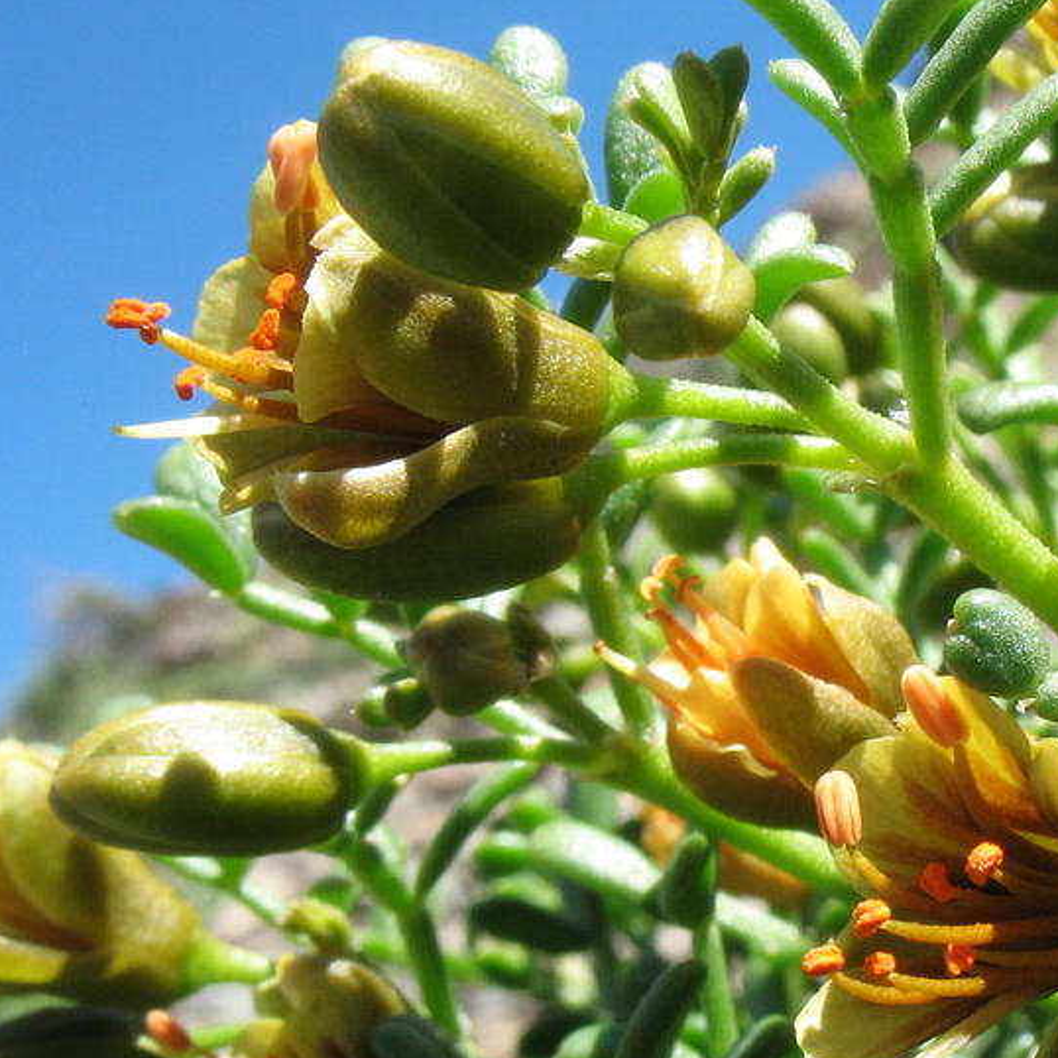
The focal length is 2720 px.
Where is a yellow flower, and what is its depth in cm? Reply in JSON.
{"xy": [368, 374], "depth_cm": 9.6}
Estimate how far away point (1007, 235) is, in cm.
12.8
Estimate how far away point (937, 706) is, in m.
0.097
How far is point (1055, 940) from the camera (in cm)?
10.2
